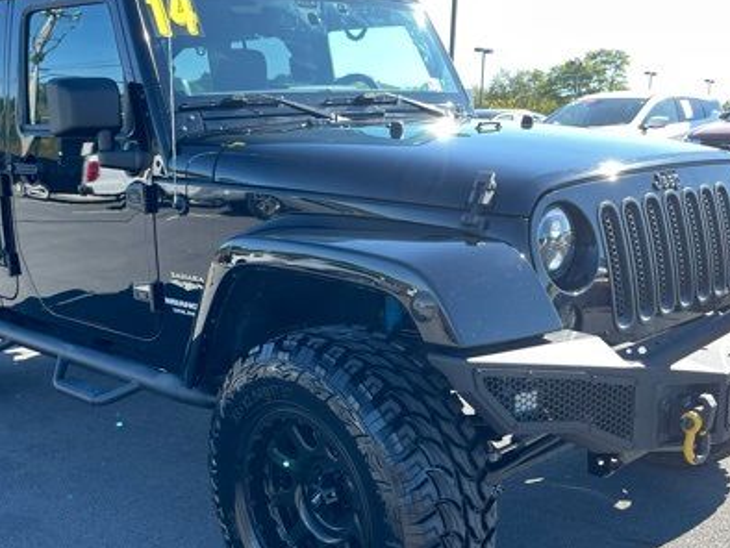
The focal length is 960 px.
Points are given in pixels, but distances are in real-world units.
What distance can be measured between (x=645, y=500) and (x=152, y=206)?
7.13 feet

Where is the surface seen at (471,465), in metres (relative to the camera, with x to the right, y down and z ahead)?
(0.28, 0.50, 2.48)

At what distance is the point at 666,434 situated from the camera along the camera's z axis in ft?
7.99

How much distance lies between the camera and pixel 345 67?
3845 mm

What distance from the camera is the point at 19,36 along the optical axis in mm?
3960

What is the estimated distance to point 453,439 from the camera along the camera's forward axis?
8.09 ft

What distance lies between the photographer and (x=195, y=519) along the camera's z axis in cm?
364

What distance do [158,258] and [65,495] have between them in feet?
3.89

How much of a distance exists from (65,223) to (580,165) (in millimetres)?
2064

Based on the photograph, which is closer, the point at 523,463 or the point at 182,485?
the point at 523,463

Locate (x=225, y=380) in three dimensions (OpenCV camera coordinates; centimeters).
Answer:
(-43, 33, 293)

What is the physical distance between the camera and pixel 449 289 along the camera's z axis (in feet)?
7.66

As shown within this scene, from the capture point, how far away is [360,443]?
2438mm

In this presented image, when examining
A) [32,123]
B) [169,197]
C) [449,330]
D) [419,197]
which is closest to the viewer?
[449,330]

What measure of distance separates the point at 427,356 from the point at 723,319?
0.83m

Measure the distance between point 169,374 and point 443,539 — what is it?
1.34 m

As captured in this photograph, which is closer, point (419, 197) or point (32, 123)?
point (419, 197)

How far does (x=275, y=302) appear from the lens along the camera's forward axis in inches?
121

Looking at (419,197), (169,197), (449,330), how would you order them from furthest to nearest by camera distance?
(169,197) → (419,197) → (449,330)

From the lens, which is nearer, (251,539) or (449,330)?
(449,330)

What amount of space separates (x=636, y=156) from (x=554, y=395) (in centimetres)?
101

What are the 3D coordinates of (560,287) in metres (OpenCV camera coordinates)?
(0.55, 0.04, 2.68)

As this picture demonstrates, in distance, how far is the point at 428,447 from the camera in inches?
95.5
